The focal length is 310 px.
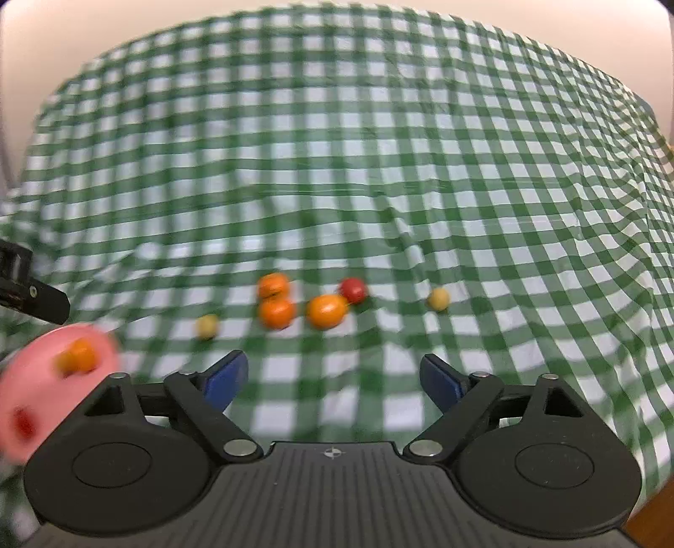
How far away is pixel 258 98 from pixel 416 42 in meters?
0.352

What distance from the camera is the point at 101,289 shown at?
0.393 meters

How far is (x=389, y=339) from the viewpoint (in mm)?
323

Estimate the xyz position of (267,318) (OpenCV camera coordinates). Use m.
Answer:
(-0.075, 0.040, 0.339)

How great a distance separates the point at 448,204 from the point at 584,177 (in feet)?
1.028

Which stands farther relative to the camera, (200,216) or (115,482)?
(200,216)

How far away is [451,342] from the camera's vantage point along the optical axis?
32.1 centimetres

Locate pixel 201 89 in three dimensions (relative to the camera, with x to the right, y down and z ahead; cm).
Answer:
(-25.8, -37.2, 48.4)

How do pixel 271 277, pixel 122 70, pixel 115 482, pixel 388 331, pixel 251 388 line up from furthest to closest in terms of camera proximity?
pixel 122 70 → pixel 271 277 → pixel 388 331 → pixel 251 388 → pixel 115 482

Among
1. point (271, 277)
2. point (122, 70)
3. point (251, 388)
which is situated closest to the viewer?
point (251, 388)

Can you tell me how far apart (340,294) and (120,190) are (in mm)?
465

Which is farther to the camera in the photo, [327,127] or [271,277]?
[327,127]

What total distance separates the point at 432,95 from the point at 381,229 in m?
0.320

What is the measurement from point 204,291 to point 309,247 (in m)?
0.170

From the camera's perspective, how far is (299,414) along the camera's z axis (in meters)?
0.256

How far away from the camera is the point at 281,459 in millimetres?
54

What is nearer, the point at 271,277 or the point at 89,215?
the point at 271,277

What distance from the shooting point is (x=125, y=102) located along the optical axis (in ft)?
1.501

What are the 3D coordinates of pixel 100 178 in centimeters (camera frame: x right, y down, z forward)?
(-46.1, -20.4, 46.5)

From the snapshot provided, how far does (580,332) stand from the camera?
0.295 meters

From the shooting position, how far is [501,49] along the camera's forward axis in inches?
20.25

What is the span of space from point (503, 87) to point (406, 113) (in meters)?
0.257

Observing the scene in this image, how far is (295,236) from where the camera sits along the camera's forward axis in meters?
0.482
